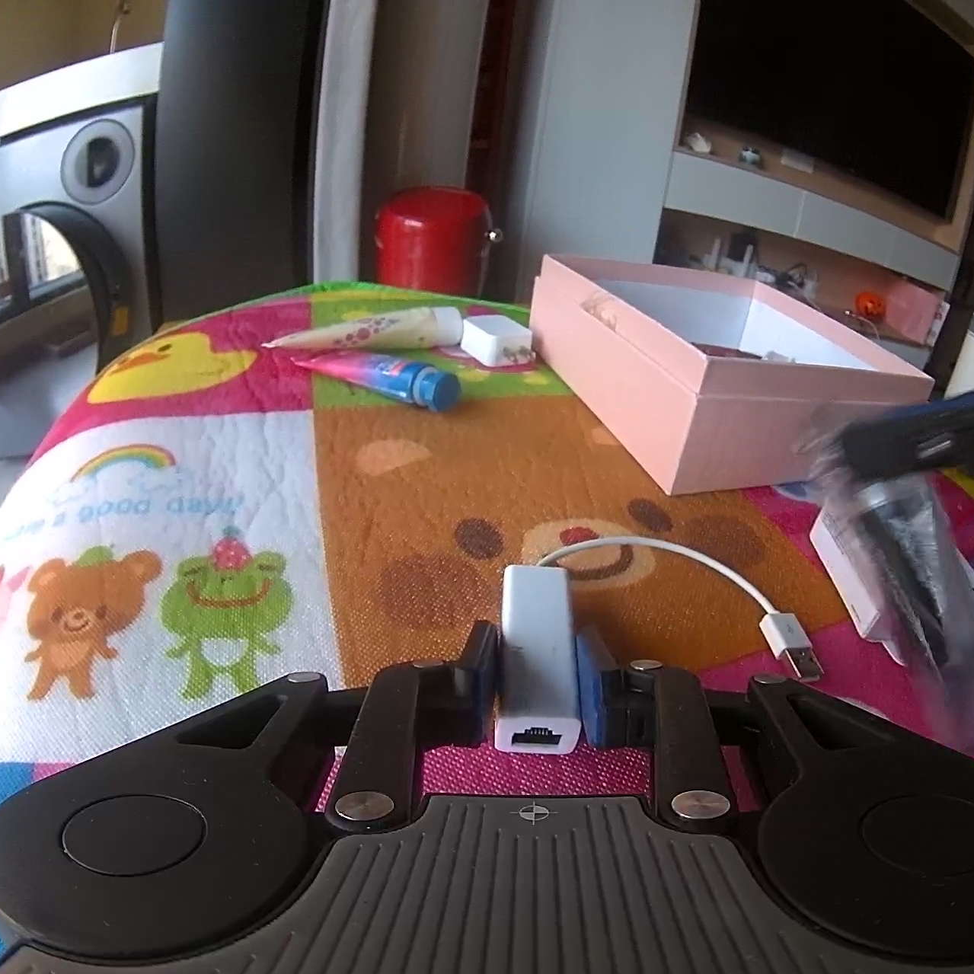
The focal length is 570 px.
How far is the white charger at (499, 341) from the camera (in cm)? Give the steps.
Actual size ≈ 4.8 cm
Opposite edges: (460, 341), (532, 341)
Size in the image = 532 - 460 = 72 px
Depth = focal length × actual size / size in the image = 570 × 4.8 / 72 = 38.0 cm
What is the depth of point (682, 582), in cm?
20.8
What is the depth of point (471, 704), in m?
0.100
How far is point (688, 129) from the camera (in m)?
1.555
